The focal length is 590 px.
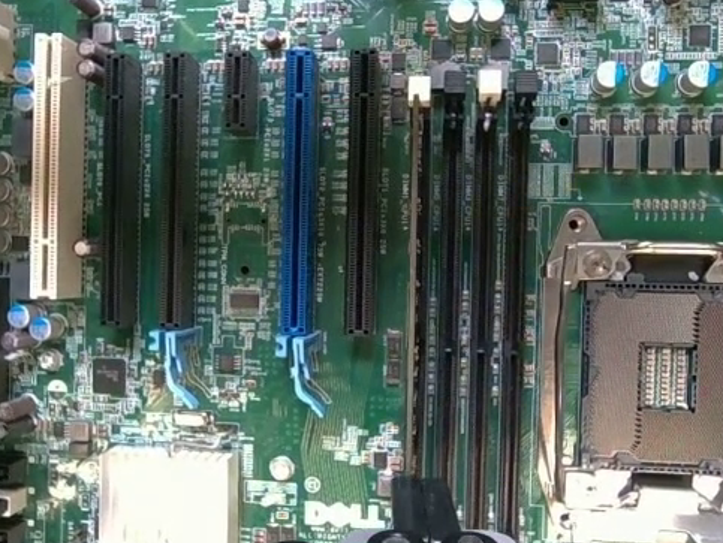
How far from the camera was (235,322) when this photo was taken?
0.199 metres

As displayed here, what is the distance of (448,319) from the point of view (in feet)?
0.616

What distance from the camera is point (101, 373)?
0.669 ft

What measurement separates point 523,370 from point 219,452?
0.337ft

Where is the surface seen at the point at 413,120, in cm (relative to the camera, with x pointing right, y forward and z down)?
(1.6, 17.8, -4.6)

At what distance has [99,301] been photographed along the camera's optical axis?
205mm

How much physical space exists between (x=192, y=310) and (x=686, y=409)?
6.36 inches

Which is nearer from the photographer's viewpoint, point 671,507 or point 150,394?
point 671,507

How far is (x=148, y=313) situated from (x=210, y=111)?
0.072 meters

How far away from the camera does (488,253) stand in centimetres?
18.6

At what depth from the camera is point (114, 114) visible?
19.3 centimetres

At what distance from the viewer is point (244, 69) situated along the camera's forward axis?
18.9 cm

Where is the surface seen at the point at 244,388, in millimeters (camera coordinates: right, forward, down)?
(-39, 199, 39)

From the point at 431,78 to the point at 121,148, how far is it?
0.339 feet

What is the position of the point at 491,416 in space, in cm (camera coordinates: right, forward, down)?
(4.1, 18.6, 4.6)

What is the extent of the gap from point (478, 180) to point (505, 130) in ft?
0.059

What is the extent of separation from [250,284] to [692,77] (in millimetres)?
152

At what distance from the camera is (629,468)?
18.1 cm

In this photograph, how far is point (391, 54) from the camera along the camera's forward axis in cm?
19.2
